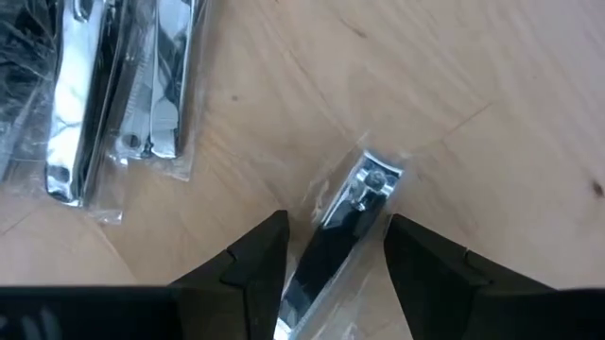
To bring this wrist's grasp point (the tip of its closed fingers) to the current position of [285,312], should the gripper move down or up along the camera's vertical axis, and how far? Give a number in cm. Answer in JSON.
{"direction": "down", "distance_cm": 2.8}

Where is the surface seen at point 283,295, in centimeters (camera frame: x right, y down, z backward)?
(-0.7, 4.1, -10.1)

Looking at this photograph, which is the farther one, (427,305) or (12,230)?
(12,230)

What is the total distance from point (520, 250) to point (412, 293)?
0.149ft

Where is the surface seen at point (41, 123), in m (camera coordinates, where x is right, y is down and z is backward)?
(-0.082, -0.015, -0.095)

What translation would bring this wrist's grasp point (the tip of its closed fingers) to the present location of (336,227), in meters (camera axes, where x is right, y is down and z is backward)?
(0.000, -0.001, 0.011)

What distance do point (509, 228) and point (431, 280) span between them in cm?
4.6

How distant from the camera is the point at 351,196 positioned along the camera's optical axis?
0.319 feet

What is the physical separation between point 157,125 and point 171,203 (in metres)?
0.03

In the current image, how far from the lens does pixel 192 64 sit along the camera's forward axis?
95 mm

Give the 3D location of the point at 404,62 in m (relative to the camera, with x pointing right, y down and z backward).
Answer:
(0.031, -0.034, -0.095)

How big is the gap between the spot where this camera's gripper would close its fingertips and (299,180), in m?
0.02

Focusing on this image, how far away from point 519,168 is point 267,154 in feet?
0.26

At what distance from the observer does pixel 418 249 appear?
0.08 meters

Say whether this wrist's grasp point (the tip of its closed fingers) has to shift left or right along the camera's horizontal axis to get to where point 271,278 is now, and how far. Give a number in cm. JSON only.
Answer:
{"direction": "left", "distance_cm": 1.9}

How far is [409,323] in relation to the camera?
8.5cm

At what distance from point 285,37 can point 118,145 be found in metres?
0.06

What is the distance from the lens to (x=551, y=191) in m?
0.10

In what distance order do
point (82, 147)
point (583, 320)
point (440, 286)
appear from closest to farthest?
point (583, 320) → point (440, 286) → point (82, 147)

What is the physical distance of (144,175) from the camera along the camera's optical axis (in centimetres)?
9.7

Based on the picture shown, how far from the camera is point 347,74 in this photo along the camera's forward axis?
95 mm

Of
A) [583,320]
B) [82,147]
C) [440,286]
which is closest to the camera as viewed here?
[583,320]

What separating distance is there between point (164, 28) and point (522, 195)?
123 millimetres

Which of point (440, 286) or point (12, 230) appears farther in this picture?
point (12, 230)

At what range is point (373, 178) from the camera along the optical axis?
0.10 m

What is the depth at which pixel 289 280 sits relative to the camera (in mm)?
101

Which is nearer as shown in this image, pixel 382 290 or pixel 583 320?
pixel 583 320
